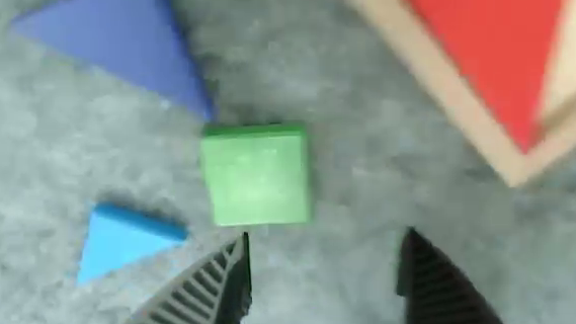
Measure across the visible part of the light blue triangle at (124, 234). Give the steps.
Real span ≈ 2.2 cm
Opposite edges: (112, 204), (134, 260)
Span in the image = √((134 - 112)² + (260 - 204)²) = 60 px
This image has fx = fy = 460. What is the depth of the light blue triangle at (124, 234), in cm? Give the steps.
Distance from the camera = focal length · real span / span in the image = 460 · 2.2 / 60 = 16.9 cm
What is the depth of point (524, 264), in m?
0.187
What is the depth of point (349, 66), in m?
0.153
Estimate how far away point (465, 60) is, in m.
0.144
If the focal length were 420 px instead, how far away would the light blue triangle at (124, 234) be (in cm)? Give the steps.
Distance from the camera = focal length · real span / span in the image = 420 · 2.2 / 60 = 15.4 cm
